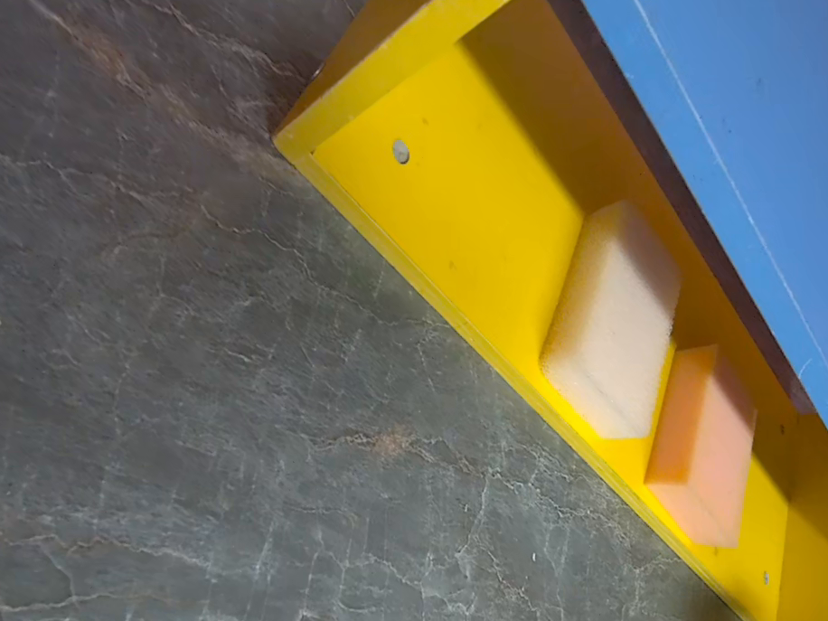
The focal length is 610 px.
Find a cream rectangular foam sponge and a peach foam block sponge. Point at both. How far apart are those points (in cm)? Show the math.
Cream rectangular foam sponge: pixel (604, 353), depth ≈ 31.3 cm
Peach foam block sponge: pixel (700, 456), depth ≈ 37.0 cm
Gap across the image ≈ 9.1 cm
Depth gap = 37.0 - 31.3 = 5.7 cm
Total distance = √(gap across the image² + depth gap²) = √(9.1² + 5.7²) = 10.7 cm
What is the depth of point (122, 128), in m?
0.20
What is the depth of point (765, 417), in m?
0.52
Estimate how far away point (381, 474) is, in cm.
25.8
